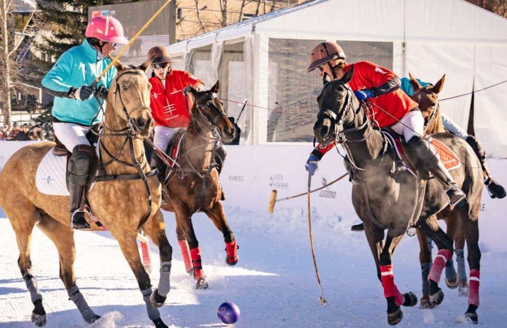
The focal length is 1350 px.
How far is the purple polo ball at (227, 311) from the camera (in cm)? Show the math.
Edges: (216, 312), (240, 312)
Actual size ≈ 21.2 cm
Apparent size = 240 - 216 = 24 px
Depth = focal length · actual size / apparent size = 1350 · 21.2 / 24 = 1192.5 cm
